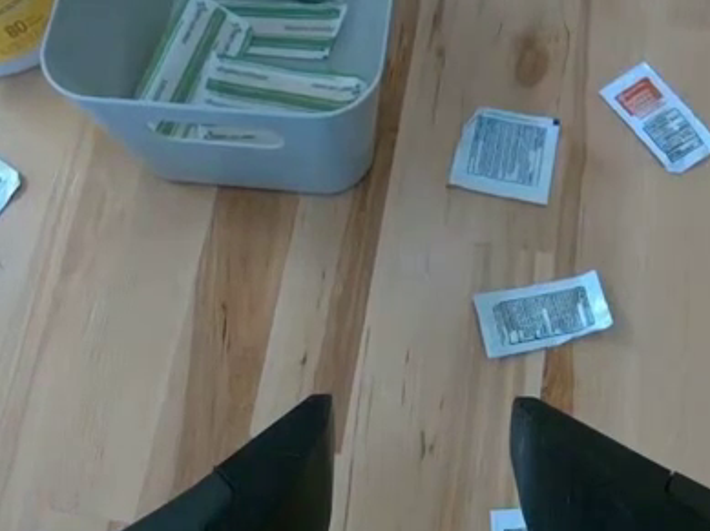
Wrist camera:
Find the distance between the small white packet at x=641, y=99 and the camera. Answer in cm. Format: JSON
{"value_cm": 31.2}
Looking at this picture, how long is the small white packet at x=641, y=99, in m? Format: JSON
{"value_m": 0.061}
